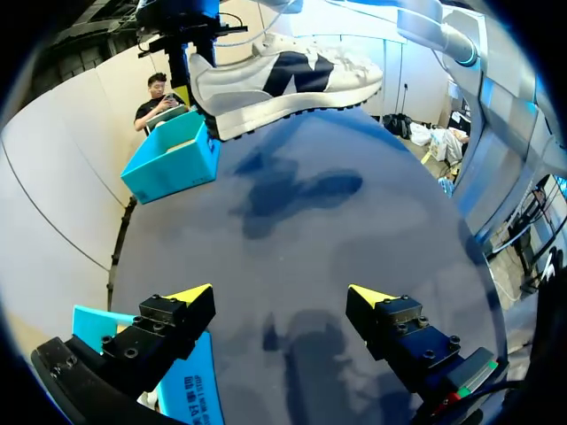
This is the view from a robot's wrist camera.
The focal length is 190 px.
Input: Give me the range from the camera to the sneaker @ [283, 79]. (Unit: centimeters)
Output: 17
Input: Q: distance between the sneaker @ [283, 79] and the point at [167, 98] (centimeters)?
Output: 183
Input: At what distance from the camera does the point at [167, 98] appear (centimeters)?
Output: 128
Input: Of the two, the point at [376, 173] and the point at [196, 311], which is closest to the camera?
Output: point at [196, 311]
Input: Can you see whether the point at [173, 260] or the point at [362, 364] is farther from the camera?
Output: point at [173, 260]
Input: depth from camera for the point at [314, 230]
(Unit: centimeters)
Output: 37
Input: From this vantage point, how far off is the point at [340, 162] (centimeters)?
Output: 49
